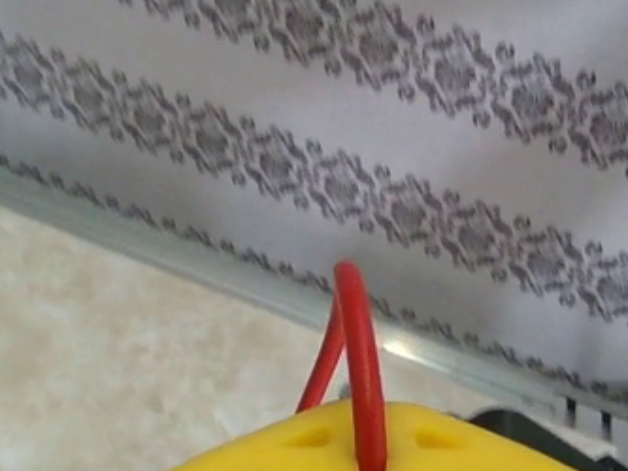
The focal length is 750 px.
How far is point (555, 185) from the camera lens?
21.70 inches

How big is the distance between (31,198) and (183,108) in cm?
17.6

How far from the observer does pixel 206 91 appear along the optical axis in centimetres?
61.0

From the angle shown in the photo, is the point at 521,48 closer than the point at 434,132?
Yes

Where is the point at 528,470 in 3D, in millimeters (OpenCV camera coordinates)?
(21, 23, 74)

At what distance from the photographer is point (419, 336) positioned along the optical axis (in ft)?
2.13

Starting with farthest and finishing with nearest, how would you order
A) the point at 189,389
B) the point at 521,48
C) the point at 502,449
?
1. the point at 189,389
2. the point at 521,48
3. the point at 502,449

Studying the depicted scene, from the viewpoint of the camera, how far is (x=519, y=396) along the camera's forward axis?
608mm

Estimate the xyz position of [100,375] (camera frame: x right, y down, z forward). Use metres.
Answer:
(-0.145, 0.095, 0.528)

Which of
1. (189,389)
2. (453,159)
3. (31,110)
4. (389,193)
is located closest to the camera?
(189,389)

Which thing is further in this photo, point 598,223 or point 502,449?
point 598,223

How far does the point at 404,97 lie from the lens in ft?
1.81

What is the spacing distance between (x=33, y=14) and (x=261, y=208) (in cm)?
25.2

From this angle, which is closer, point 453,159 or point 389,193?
point 453,159

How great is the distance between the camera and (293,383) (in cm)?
55.2

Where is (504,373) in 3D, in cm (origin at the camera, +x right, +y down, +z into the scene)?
(16.0, 11.6, 62.5)

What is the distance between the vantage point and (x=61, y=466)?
47.5 centimetres

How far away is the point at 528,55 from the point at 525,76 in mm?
16

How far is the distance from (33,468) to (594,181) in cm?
42.4

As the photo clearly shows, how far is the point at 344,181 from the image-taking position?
2.020 ft

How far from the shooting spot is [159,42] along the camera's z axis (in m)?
0.60

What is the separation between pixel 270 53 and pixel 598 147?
257 mm

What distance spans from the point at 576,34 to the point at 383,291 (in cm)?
28.7
